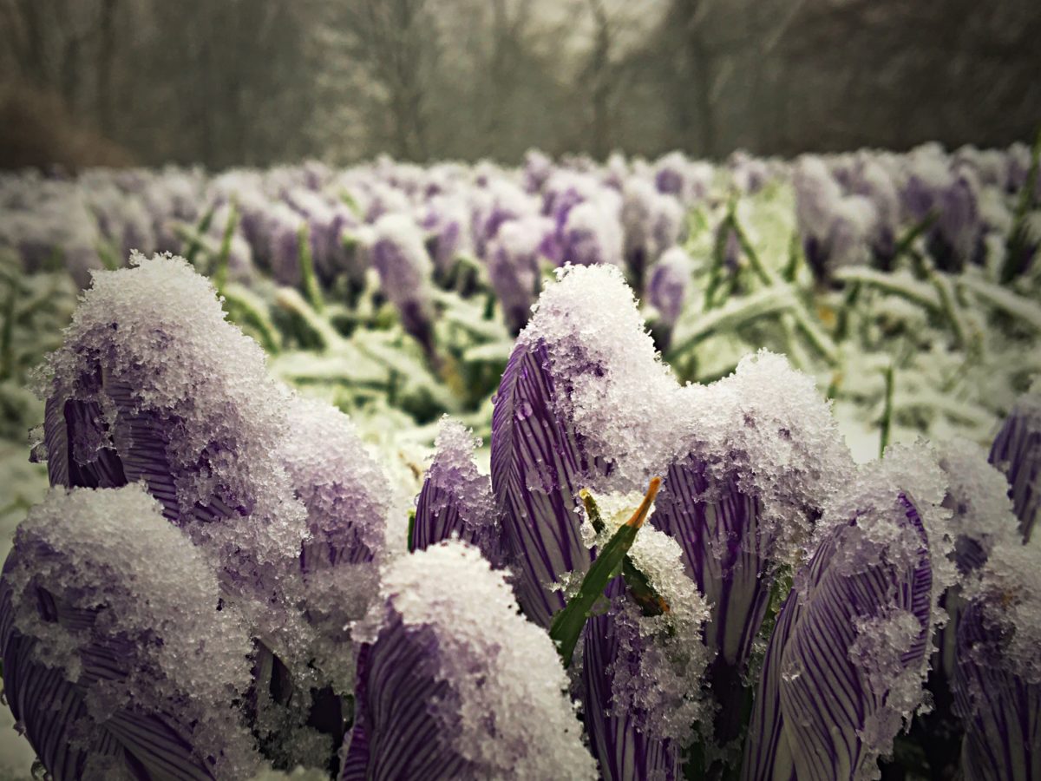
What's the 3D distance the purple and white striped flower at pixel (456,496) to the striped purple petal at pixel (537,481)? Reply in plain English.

It's about 1 centimetre.

